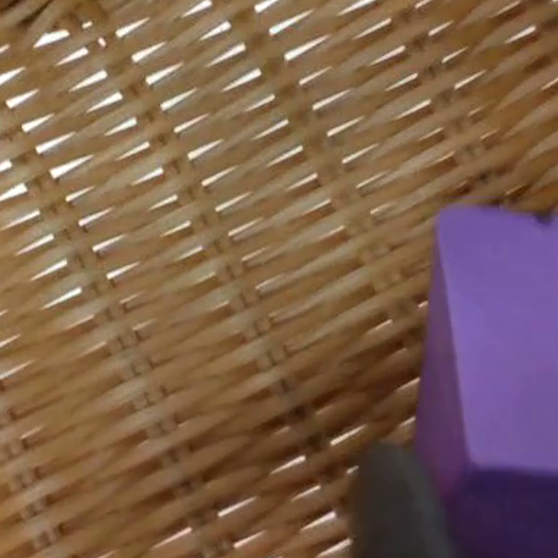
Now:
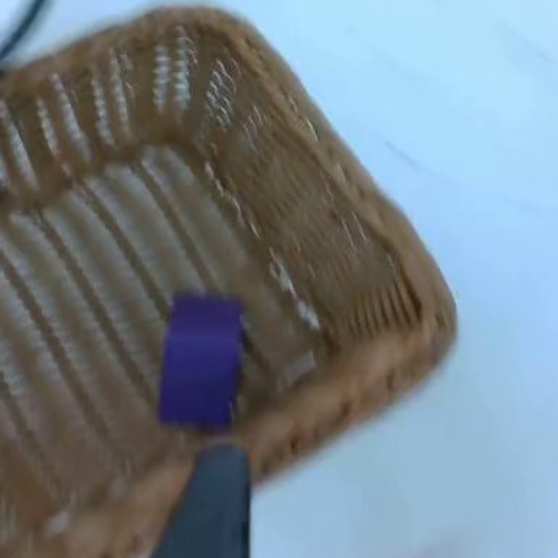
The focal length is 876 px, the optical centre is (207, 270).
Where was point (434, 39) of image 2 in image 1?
out of view
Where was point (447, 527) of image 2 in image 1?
out of view
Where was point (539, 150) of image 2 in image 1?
out of view
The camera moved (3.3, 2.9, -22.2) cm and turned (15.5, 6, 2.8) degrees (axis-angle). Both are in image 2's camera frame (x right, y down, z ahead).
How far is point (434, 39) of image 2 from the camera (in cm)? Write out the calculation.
Match in image 1: out of view, so can't triangulate
Estimated depth ≈ 59.7 cm
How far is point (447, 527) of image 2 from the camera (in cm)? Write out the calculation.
Match in image 1: out of view, so can't triangulate
Estimated depth ≈ 45.2 cm
